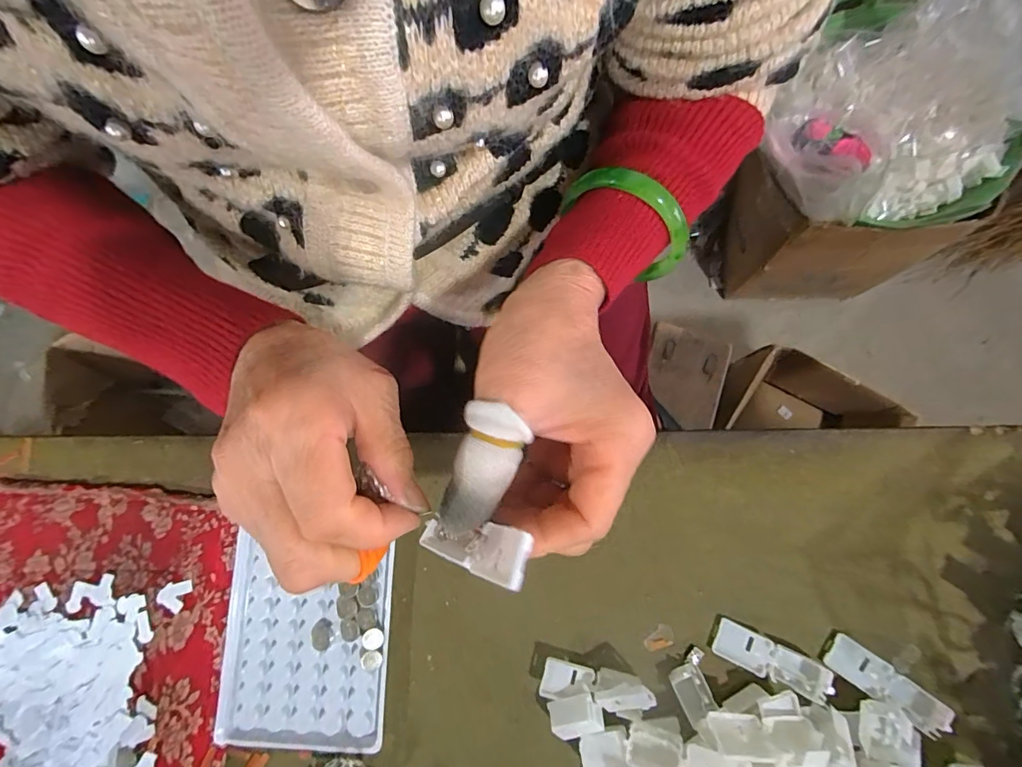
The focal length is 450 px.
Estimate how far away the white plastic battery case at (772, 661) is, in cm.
23.9
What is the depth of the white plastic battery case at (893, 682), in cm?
23.6
